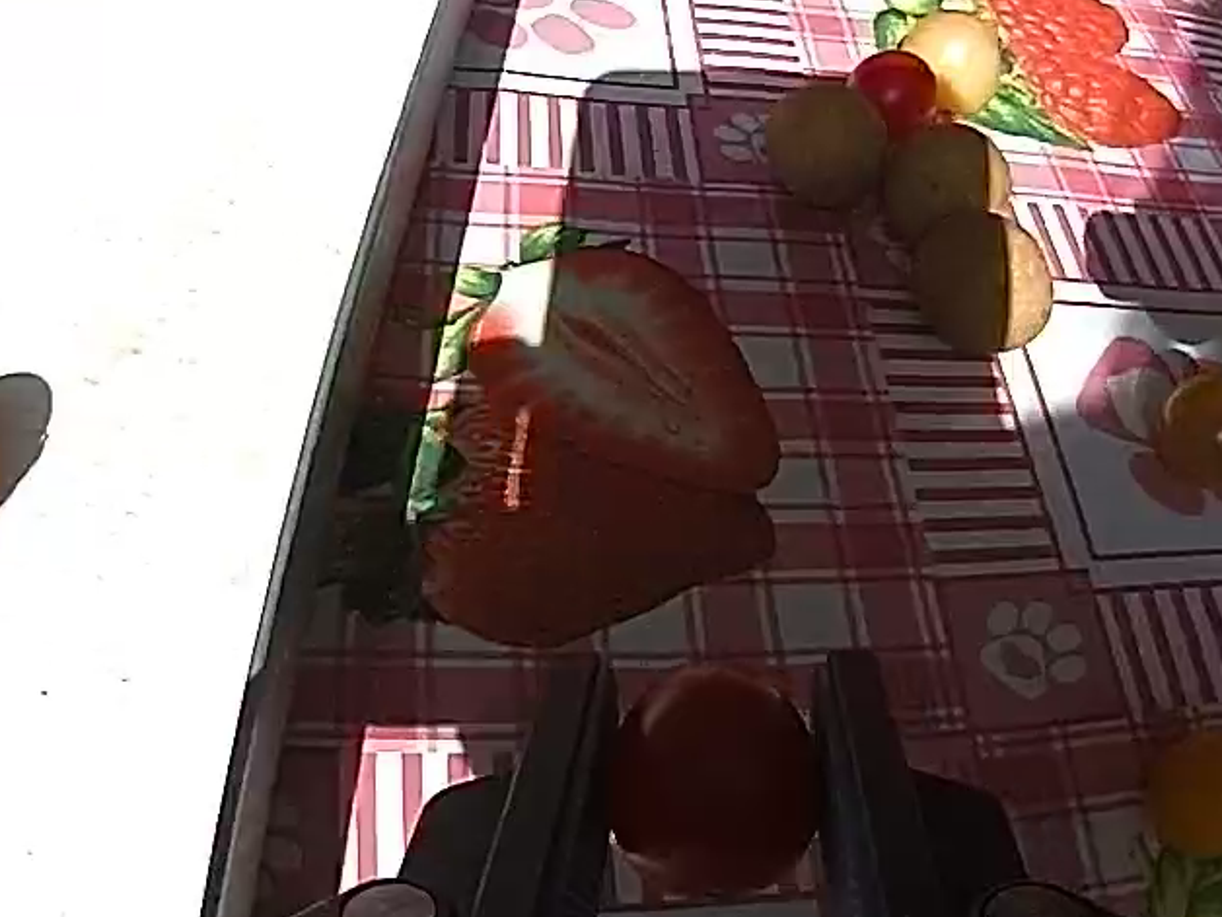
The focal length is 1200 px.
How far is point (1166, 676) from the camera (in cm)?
19.2
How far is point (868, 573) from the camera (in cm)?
19.5
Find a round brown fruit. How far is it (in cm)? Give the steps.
Location: (826, 139)
Endpoints: (826, 78), (826, 207)
Apparent span = 207 - 78 = 129 px
Actual span ≈ 2.6 cm
Depth = focal length * actual span / apparent span = 1200 * 2.6 / 129 = 24.2 cm
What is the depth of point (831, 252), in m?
0.24
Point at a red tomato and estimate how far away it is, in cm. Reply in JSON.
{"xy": [707, 781], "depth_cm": 10.9}
